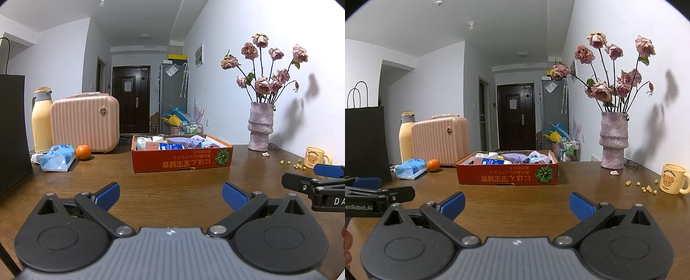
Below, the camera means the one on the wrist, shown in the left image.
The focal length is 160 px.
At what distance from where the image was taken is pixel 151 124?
190.95 inches

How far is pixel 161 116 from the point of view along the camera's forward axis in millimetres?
3209

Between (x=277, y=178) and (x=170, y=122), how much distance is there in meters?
2.558

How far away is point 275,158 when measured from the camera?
0.606 metres

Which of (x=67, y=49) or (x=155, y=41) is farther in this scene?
(x=155, y=41)

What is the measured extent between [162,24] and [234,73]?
8.243ft

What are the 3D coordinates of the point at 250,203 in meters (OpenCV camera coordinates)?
(0.045, 0.034, 0.080)

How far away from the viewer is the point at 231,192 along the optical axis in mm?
119

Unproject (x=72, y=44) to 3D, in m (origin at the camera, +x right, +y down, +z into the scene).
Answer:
(-1.843, -1.853, 2.126)

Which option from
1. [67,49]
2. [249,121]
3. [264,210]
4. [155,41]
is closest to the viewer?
[264,210]

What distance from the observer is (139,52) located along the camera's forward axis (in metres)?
4.268

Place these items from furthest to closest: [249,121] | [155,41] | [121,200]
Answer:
[155,41]
[249,121]
[121,200]

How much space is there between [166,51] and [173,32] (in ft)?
4.409

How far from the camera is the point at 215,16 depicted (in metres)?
1.499

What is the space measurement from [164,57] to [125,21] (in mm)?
1999

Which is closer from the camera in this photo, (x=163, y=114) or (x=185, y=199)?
(x=185, y=199)

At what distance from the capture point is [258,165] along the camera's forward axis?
534 mm

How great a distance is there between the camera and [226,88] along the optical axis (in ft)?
4.959

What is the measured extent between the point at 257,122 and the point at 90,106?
739 mm

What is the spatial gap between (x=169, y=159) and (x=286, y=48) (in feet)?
3.005

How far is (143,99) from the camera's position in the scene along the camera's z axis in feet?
15.593

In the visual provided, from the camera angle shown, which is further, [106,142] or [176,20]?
[176,20]

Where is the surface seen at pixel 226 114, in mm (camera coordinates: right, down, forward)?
(550, -303, 1555)
